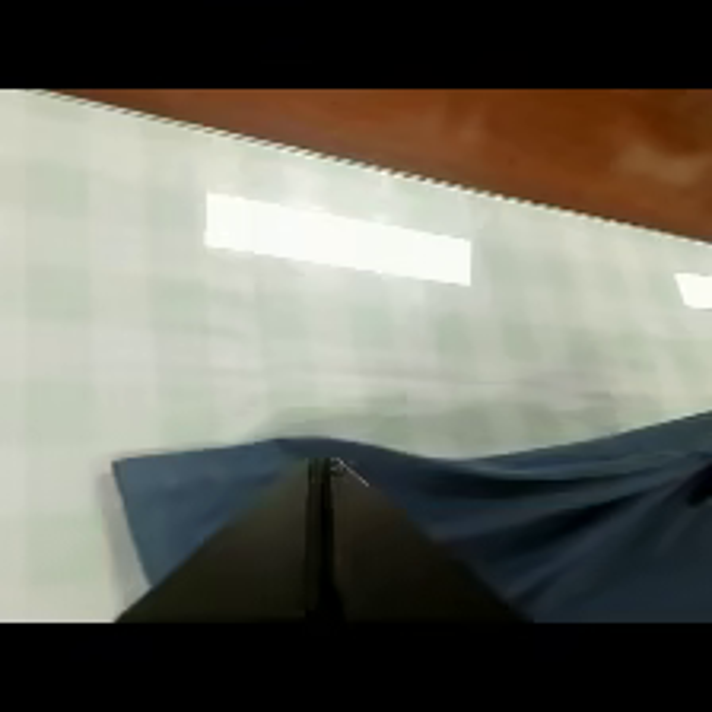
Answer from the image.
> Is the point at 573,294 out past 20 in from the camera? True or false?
true
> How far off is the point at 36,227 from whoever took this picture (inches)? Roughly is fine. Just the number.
19
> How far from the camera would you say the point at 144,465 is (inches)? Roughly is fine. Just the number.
18
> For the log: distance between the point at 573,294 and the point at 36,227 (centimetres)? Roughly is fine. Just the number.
49
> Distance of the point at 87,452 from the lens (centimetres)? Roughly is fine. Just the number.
44
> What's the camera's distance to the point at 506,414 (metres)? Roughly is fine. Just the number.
0.63
